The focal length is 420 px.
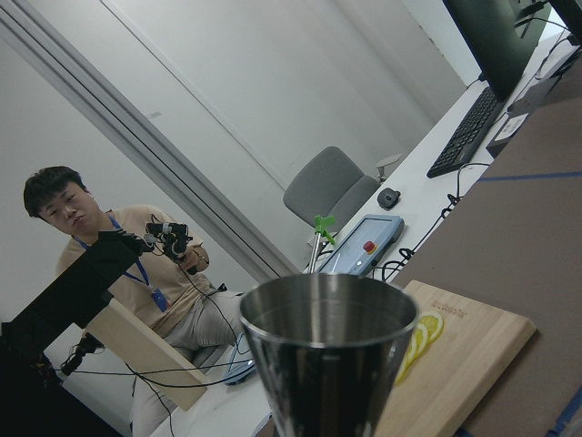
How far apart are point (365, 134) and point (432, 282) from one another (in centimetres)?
234.0

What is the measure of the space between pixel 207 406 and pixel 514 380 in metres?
0.956

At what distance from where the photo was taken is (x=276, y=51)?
270.0 cm

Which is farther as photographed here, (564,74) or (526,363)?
(564,74)

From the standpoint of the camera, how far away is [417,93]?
8.327ft

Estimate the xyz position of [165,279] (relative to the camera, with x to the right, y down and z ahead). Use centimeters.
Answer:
(-51.2, 23.9, 171.3)

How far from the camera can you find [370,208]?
1.423 m

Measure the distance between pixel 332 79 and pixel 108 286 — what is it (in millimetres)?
2118

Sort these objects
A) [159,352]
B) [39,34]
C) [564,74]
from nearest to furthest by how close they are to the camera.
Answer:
[39,34] → [564,74] → [159,352]

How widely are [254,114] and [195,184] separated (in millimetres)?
2108

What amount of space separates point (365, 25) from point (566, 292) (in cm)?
229.7

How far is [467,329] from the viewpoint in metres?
0.519

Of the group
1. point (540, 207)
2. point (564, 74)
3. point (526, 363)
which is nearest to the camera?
point (526, 363)

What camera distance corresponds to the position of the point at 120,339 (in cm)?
121.8

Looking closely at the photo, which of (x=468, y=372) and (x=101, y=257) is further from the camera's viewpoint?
(x=101, y=257)

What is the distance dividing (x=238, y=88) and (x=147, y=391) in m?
1.829

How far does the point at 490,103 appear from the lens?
4.227ft

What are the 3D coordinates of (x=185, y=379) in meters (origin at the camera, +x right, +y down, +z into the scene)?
(-0.318, 0.472, 1.262)

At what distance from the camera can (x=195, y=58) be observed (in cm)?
254.3

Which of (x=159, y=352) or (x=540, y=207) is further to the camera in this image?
(x=159, y=352)

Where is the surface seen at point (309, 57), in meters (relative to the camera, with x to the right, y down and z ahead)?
(0.119, -1.064, 2.765)

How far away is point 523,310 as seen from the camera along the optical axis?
1.640 ft

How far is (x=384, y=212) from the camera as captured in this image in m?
1.316
